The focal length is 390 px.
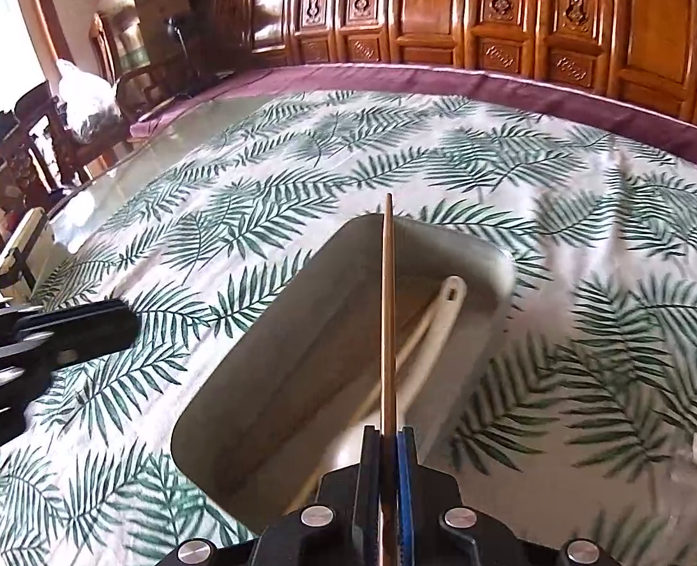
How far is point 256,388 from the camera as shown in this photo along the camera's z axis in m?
0.235

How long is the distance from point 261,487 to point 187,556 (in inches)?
6.39

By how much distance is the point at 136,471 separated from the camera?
0.226m

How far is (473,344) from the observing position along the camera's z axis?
0.805 feet

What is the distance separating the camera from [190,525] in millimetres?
194

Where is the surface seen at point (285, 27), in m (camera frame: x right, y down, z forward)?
(-0.280, -1.063, 1.361)

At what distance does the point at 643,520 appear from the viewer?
14.1 cm

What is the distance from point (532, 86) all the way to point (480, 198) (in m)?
0.788

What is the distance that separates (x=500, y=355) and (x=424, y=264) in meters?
0.084

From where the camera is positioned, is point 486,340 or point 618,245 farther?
point 618,245

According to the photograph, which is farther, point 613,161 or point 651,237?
point 613,161

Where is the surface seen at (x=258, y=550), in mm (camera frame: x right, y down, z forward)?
(-19, 51, 62)

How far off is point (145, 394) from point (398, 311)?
207mm

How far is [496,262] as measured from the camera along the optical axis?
23.3 cm

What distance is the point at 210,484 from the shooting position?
0.194 meters

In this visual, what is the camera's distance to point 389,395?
0.425ft

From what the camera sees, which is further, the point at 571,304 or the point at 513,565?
the point at 571,304

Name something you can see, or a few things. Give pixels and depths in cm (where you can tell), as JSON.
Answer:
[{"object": "brown chopstick", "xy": [389, 309]}, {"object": "tray", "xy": [263, 372], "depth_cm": 23.8}]
